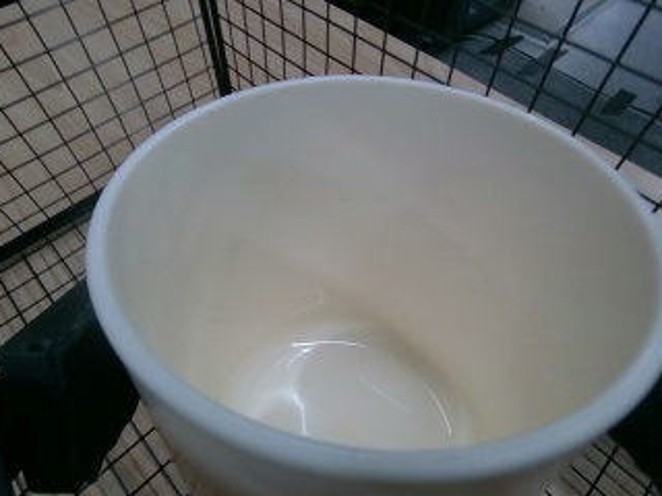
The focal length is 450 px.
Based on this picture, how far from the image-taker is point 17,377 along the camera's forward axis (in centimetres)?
5.9

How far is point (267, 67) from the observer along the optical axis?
0.288 meters

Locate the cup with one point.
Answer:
[373,257]

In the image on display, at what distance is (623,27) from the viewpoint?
1.420 meters

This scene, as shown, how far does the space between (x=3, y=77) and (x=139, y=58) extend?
9.0 cm

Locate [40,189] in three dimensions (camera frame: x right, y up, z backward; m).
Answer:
(-0.156, 0.032, -0.233)

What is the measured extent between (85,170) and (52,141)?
0.117 feet

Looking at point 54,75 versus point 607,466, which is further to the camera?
point 54,75

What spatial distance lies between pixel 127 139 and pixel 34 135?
5.7 centimetres

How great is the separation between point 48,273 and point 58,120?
0.115 meters

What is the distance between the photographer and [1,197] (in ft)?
0.752

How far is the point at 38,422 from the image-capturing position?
2.46 inches

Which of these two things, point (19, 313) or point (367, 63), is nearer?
point (19, 313)

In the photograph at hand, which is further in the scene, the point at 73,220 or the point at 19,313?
the point at 73,220

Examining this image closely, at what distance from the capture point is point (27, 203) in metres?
0.227

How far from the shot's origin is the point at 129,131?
0.853 feet

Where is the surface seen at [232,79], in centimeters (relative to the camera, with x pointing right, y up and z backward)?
(-6.4, 11.0, -29.0)

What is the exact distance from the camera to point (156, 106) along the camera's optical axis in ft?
0.897
